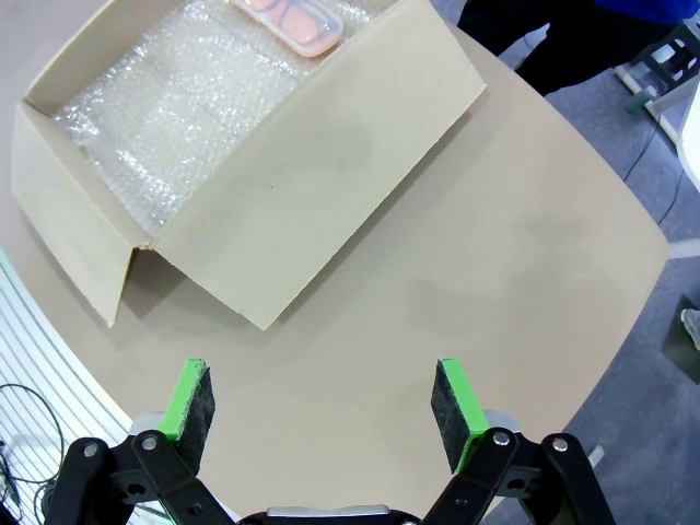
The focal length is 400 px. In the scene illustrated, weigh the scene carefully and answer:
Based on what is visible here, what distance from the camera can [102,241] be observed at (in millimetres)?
293

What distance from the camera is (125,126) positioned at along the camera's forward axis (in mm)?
380

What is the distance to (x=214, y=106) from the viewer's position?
0.386m

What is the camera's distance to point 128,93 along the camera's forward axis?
1.249 feet

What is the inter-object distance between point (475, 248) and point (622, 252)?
0.672ft

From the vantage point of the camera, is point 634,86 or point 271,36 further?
point 634,86

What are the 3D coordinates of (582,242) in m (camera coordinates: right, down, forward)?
(0.268, -0.033, 0.402)

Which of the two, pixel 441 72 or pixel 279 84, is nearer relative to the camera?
pixel 441 72

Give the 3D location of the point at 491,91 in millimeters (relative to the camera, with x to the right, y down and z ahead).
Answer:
(165, -209, 409)

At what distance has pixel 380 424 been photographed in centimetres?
38.4

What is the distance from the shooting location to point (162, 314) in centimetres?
38.3

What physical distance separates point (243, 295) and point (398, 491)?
0.265m

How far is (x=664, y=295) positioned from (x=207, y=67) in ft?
5.927

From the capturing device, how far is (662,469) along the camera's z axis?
4.131 feet

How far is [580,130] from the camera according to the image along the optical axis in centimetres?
132.8

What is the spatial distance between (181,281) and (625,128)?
5.834 feet

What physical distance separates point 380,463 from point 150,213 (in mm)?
346

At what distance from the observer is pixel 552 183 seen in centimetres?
40.5

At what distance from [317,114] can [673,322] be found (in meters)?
1.791

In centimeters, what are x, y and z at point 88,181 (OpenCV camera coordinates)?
(-24.1, -8.2, 30.1)

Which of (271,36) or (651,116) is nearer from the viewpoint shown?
(271,36)
